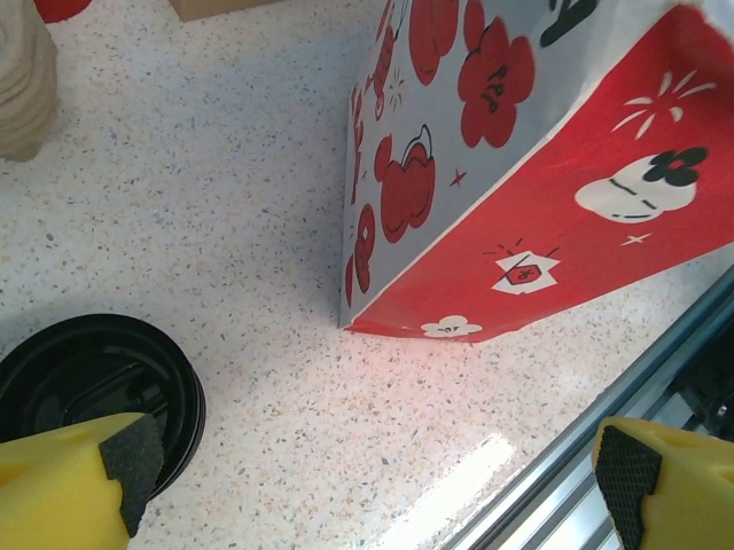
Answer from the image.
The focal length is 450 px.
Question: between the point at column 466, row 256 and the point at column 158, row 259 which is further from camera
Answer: The point at column 158, row 259.

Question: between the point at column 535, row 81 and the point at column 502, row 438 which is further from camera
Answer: The point at column 502, row 438.

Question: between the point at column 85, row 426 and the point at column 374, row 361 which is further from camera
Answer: The point at column 374, row 361.

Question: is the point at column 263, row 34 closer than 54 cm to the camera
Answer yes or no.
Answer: Yes.

